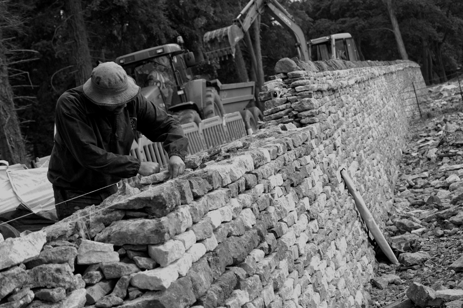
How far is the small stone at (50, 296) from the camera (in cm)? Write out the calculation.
Endpoints: (34, 296), (66, 294)
Actual size ≈ 13.2 cm
Apparent size = sqrt((66 - 34)^2 + (296 - 294)^2) = 32 px
Focal length ≈ 510 px
Depth = focal length * actual size / apparent size = 510 * 13.2 / 32 = 210.4 cm
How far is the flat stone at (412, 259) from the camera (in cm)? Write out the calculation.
Endpoints: (398, 259), (430, 258)
Actual size ≈ 39.0 cm
Apparent size = sqrt((430 - 398)^2 + (259 - 258)^2) = 32 px
Depth = focal length * actual size / apparent size = 510 * 39.0 / 32 = 621.6 cm
